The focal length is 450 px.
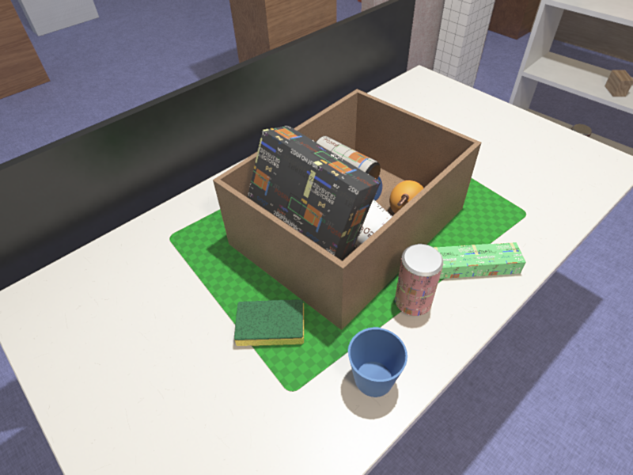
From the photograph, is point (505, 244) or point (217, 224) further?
point (217, 224)

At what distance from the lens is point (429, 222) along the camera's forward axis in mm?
846

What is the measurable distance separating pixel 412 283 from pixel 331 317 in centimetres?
15.0

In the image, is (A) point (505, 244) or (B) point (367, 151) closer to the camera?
(A) point (505, 244)

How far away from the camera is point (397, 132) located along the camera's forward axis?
965 mm

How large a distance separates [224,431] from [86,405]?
0.22 metres

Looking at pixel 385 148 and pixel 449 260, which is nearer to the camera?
pixel 449 260

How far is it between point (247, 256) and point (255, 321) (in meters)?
0.17

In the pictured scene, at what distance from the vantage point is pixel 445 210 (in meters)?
0.89

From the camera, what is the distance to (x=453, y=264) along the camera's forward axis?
825 millimetres

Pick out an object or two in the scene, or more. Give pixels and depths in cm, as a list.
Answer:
- box (312, 189): 70.8 cm
- cup (377, 360): 73.1 cm
- sponge (269, 323): 76.2 cm

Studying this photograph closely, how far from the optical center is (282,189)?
2.449 ft

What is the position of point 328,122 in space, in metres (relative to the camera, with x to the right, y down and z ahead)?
(0.026, -0.243, 0.954)

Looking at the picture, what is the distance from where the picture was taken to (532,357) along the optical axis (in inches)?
54.35

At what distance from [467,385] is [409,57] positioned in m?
1.36

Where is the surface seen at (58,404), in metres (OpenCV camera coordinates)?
(-0.401, 0.259, 0.705)

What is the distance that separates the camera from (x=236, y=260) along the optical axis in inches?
35.01

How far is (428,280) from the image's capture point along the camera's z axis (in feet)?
2.34
